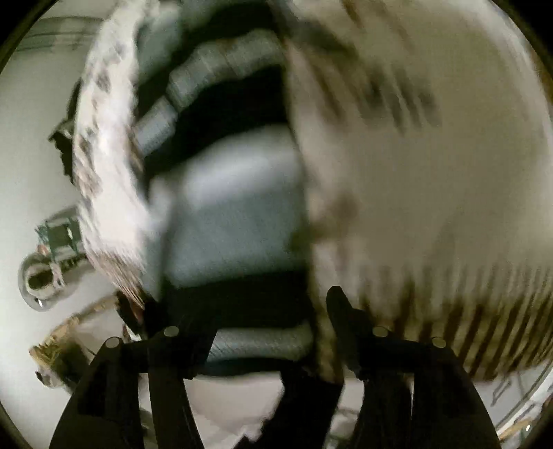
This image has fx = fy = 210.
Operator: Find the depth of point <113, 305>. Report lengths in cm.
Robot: 131.7 cm
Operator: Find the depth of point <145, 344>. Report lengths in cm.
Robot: 6.8 cm
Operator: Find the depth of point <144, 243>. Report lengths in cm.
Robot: 28.8 cm
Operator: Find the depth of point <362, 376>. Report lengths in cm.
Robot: 6.5 cm
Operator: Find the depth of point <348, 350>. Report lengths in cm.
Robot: 7.6 cm
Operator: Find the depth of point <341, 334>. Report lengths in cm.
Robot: 8.5 cm
